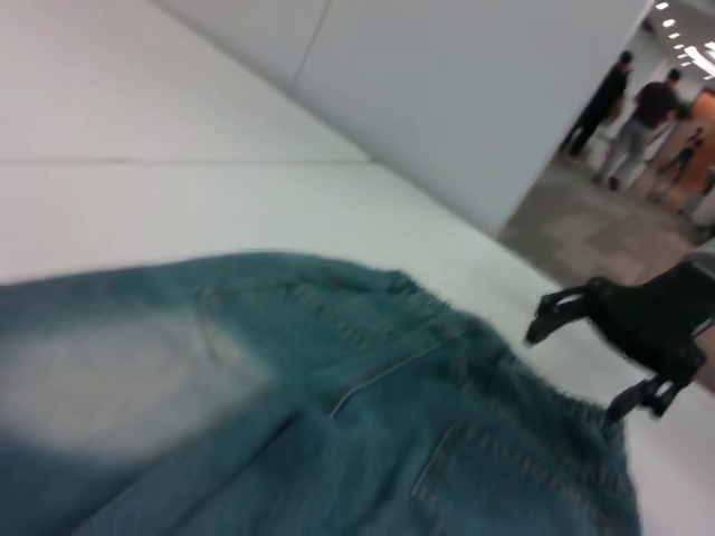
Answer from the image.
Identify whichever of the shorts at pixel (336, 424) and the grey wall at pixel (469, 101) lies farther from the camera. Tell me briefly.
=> The farther one is the grey wall.
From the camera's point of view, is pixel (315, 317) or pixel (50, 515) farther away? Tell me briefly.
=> Pixel (315, 317) is further away.
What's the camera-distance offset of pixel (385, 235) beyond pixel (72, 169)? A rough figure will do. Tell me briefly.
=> The gap is 21 centimetres.
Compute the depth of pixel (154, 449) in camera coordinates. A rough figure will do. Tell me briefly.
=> About 31 centimetres.
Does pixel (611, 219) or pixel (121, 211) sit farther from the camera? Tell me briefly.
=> I'd go with pixel (611, 219).
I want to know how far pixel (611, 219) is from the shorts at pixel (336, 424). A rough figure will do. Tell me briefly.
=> Around 516 centimetres, point to point.
